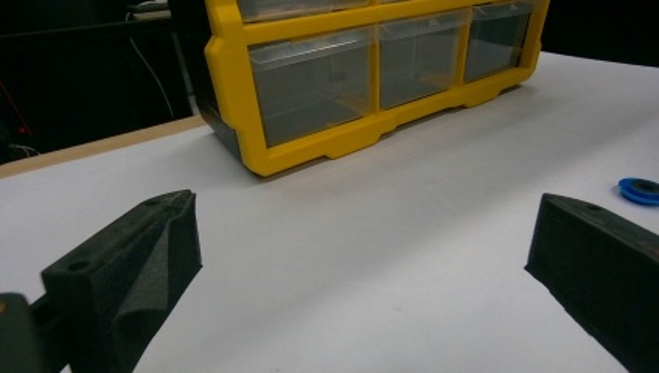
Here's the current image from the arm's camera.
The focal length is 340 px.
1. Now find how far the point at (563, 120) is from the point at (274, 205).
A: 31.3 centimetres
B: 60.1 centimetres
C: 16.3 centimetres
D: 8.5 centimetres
A
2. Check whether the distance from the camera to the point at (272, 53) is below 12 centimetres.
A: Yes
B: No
B
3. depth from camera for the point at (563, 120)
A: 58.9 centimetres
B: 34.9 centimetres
B
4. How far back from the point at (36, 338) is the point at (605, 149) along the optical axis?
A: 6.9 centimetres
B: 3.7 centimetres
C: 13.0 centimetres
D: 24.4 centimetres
D
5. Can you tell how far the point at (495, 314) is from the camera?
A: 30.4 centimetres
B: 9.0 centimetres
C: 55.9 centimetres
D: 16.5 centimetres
D
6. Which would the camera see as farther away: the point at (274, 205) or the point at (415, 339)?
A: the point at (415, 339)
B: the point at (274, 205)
B
